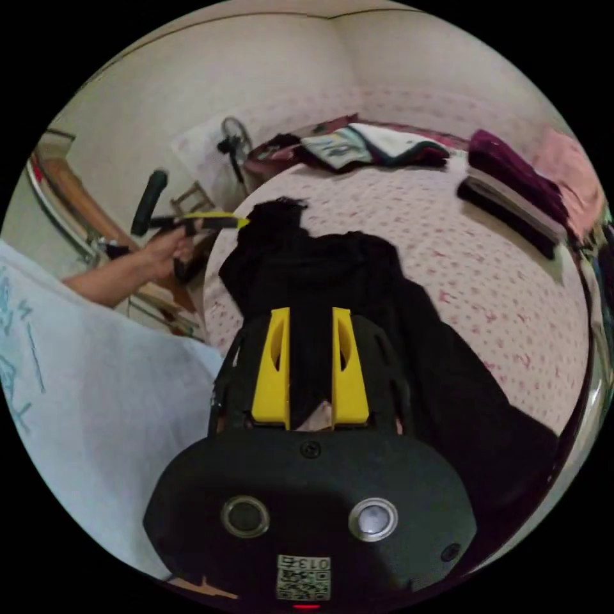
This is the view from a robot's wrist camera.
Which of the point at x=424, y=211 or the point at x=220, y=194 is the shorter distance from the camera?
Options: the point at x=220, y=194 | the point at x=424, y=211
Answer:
the point at x=424, y=211
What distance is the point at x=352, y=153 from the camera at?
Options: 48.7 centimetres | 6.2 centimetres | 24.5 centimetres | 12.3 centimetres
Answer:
48.7 centimetres
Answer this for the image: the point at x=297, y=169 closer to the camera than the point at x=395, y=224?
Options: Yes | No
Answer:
No
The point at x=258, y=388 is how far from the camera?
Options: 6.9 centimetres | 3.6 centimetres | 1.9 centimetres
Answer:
6.9 centimetres
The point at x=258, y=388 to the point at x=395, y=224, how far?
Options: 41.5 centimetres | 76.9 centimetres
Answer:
41.5 centimetres
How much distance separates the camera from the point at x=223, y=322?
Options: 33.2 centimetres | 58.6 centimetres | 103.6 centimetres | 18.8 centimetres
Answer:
33.2 centimetres
